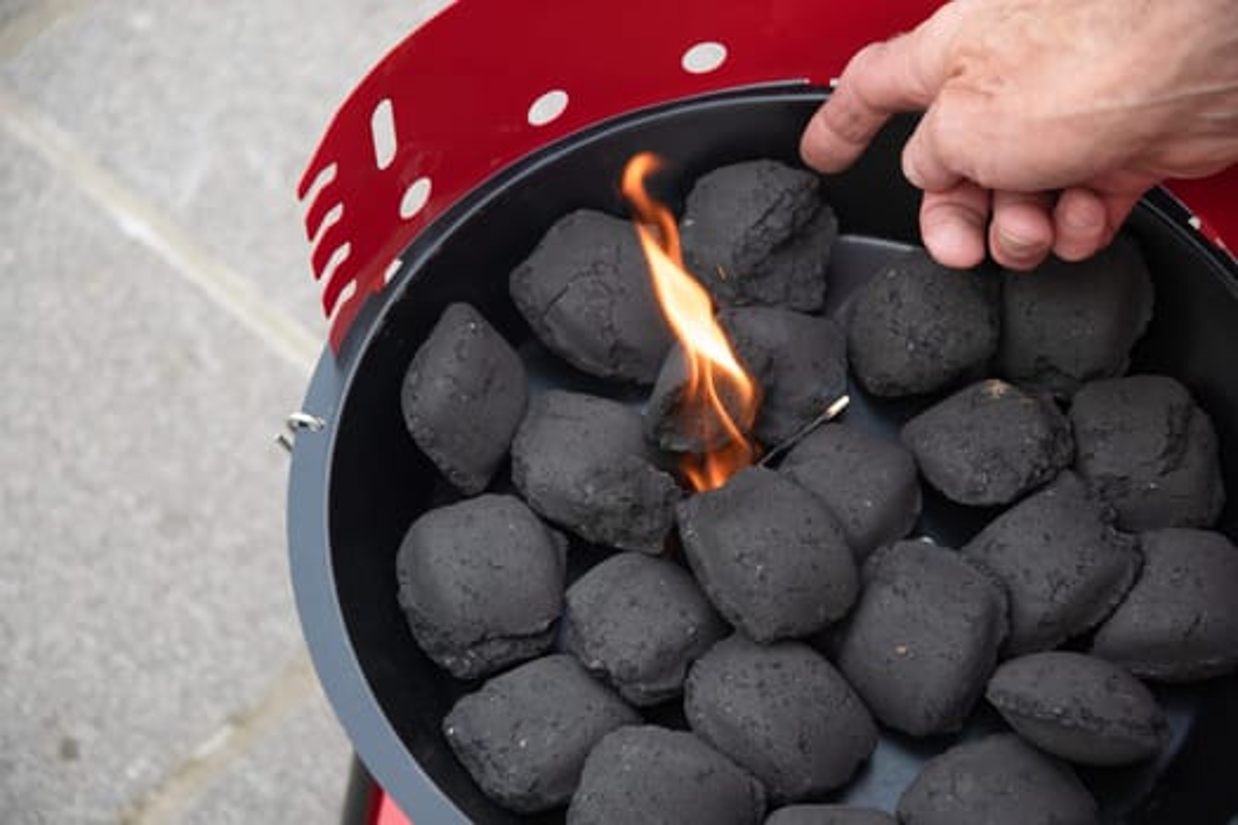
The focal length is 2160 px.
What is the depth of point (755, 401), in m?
0.66
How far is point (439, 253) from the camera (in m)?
0.67
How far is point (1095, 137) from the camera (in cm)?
61.0
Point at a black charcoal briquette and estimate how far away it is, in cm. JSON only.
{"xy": [923, 637], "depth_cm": 63.0}
